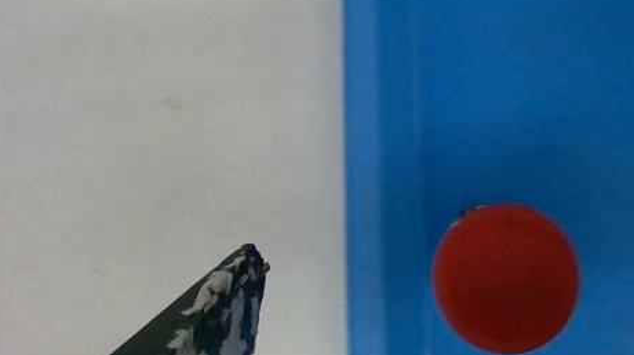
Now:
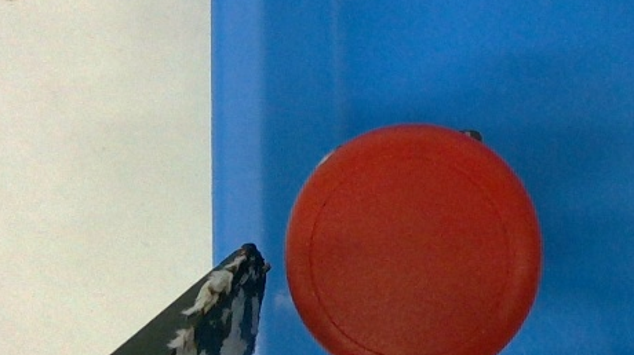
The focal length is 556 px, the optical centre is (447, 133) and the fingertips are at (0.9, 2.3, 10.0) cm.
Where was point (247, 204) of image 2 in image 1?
[369, 257]
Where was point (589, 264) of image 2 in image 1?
[602, 301]
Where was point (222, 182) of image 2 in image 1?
[353, 242]
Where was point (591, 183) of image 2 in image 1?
[603, 242]
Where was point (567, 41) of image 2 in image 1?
[583, 139]
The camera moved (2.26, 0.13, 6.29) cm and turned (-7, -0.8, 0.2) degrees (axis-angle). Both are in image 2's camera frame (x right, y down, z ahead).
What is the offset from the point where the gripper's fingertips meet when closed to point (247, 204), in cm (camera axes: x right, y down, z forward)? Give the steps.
Same point in image 1: (369, 257)
Lens distortion: small
Without the rotation = (369, 257) rotated by (7, 0.8, -0.2) degrees = (379, 187)
Shift in x = 379 - 247 = 132 px
Pixels from centre = 379 - 447 = -68 px
Depth = (focal length · move right - pixels from centre · move ahead) / shift = (556 · 2.26 - (-68) · 6.29) / 132 = (1256.56 - (-427.72)) / 132 = 1684.28 / 132 = 12.8 cm
Right of the camera = (x - centre x) · depth / focal length = (247 - 447) · 12.8 / 556 = -4.6 cm
Down from the camera = (y - centre y) · depth / focal length = (204 - 133) · 12.8 / 556 = 1.6 cm
From the fingertips = (right, down, depth) - fingertips = (-4.6, 1.6, 12.8) - (0.9, 2.3, 10.0) = (-5.5, -0.7, 2.8) cm
Between the fingers? no
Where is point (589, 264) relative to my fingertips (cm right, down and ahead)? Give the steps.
Same point in image 1: (602, 301)
Lens distortion: small
Without the rotation = (602, 301) rotated by (7, 0.8, -0.2) degrees = (606, 229)
Shift in y = 229 - 264 = -35 px
Pixels from centre = 229 - 133 = 96 px
Depth = (focal length · move down - pixels from centre · move ahead) / shift = (556 · 0.13 - 96 · 6.29) / (-35) = (72.28 - 603.84) / (-35) = -531.56 / (-35) = 15.2 cm
Right of the camera = (x - centre x) · depth / focal length = (589 - 447) · 15.2 / 556 = 3.9 cm
Down from the camera = (y - centre y) · depth / focal length = (264 - 133) · 15.2 / 556 = 3.6 cm
From the fingertips = (right, down, depth) - fingertips = (3.9, 3.6, 15.2) - (0.9, 2.3, 10.0) = (3.0, 1.3, 5.2) cm
Between the fingers? no
